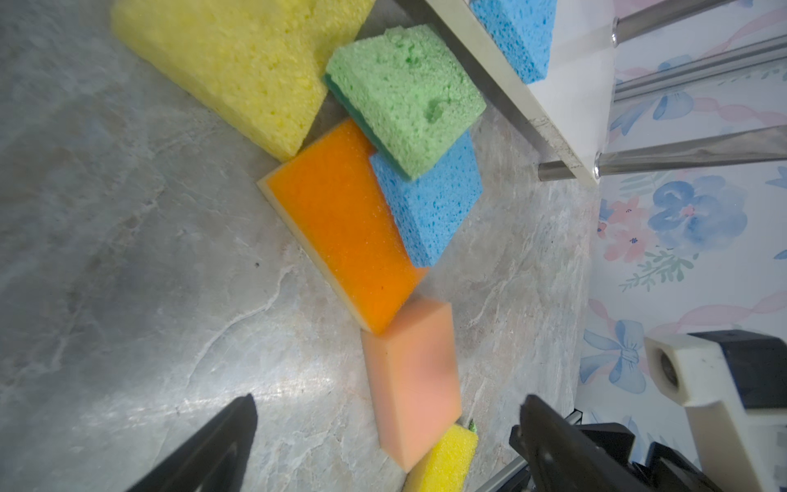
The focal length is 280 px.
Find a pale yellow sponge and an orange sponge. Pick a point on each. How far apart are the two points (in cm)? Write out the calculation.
Pale yellow sponge: at (247, 53), depth ≈ 12.4 cm
Orange sponge: at (324, 192), depth ≈ 15.0 cm
Offset across the image ≈ 6.0 cm
Depth offset = 15.0 - 12.4 = 2.6 cm
Distance = √(offset across the image² + depth offset²) = √(6.0² + 2.6²) = 6.5 cm
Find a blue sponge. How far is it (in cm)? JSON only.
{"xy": [430, 203], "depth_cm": 18.6}
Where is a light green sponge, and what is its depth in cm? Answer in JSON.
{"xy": [397, 77], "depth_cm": 15.1}
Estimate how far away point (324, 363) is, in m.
0.182
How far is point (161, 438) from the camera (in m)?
0.128
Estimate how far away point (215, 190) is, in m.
0.135
